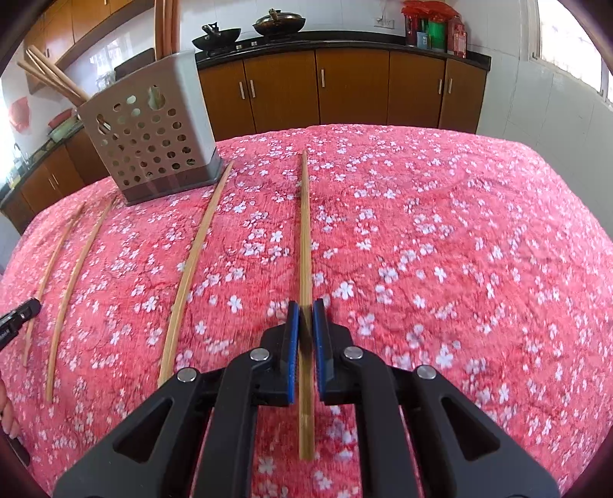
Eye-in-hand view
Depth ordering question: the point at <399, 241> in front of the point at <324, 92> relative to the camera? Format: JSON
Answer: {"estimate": true}
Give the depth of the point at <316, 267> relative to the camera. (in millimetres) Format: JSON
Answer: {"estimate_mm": 149}
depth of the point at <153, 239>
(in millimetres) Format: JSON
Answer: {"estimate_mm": 178}
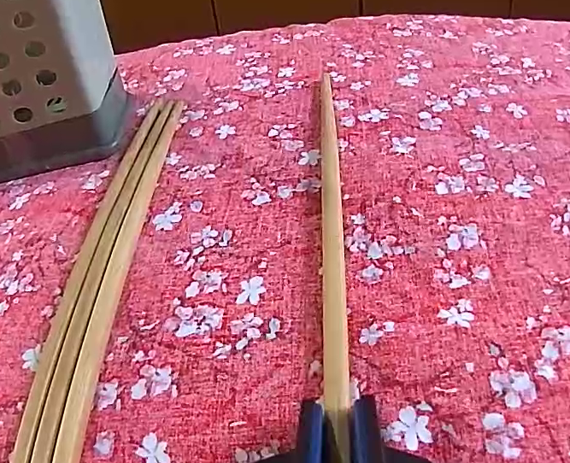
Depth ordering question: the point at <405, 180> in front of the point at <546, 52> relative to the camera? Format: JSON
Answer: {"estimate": true}
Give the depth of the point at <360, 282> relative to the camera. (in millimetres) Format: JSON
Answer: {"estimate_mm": 158}
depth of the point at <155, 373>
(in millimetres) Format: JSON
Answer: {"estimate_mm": 143}
